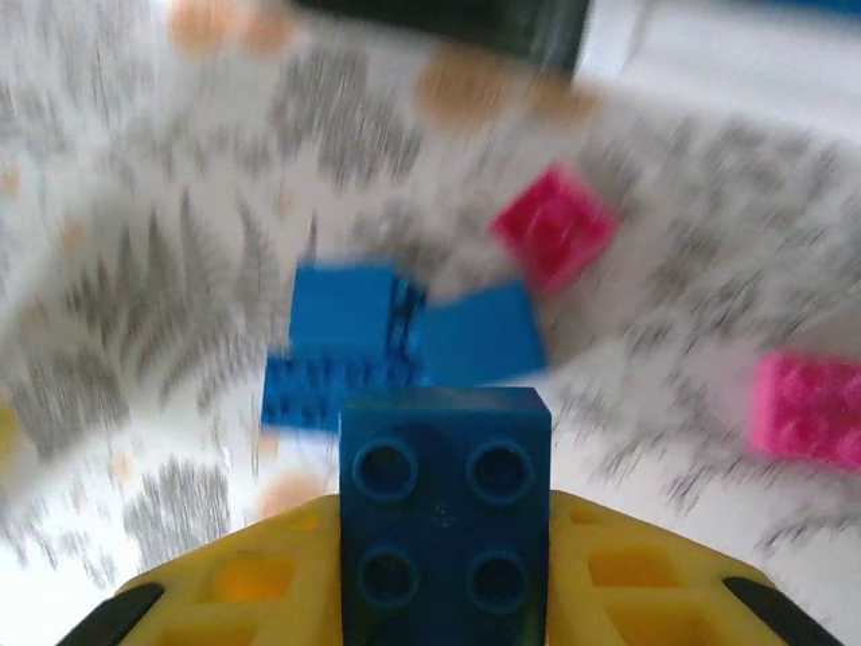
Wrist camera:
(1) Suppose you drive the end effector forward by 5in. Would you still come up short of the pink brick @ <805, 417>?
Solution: nope
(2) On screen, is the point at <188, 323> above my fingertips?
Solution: yep
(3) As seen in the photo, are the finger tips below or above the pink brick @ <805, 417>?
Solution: below
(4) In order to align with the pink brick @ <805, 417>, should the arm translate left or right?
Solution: right
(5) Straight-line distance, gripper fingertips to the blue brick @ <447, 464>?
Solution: 28mm
